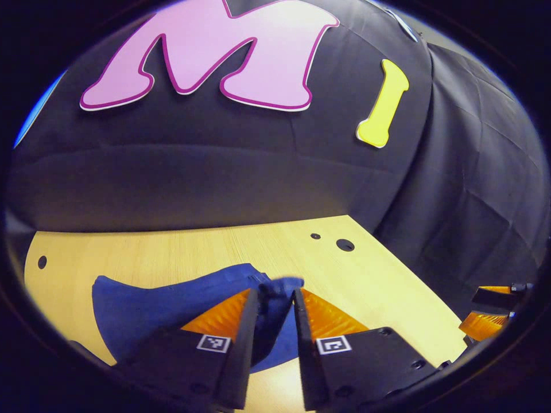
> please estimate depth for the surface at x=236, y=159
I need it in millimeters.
Roughly 295 millimeters from the viewpoint.
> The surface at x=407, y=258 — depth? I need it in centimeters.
I'd say 65.3 centimeters.
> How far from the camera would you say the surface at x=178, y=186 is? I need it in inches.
Looks like 11.3 inches.
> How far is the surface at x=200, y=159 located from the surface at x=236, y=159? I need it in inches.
roughly 2.4 inches
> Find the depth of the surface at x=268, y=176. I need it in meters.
About 0.347 meters from the camera.
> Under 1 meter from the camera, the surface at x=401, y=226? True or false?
True.
